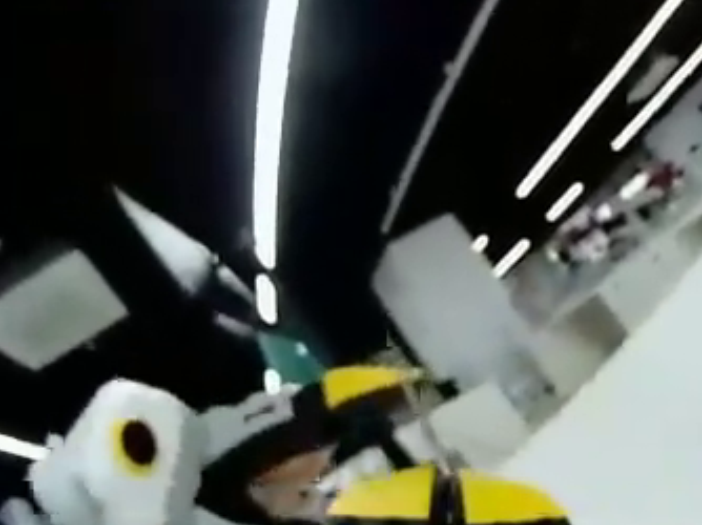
<question>Which one is more in the foreground, pixel (627, 9) or pixel (160, 158)?</question>
<answer>pixel (160, 158)</answer>
<question>Roughly how far is pixel (501, 313) from pixel (635, 469) in the actual scene in feet? Round it. Say it as you would aloud.</question>
<answer>fifteen feet</answer>
<question>how far apart pixel (436, 286) and pixel (70, 290)
Report lengths in feet. Round it. Say it as you would aloud.</question>
<answer>twelve feet</answer>
<question>Pixel (70, 290) is how far from the camera in feet? Round it. Say it as you would aloud.</question>
<answer>eight feet</answer>
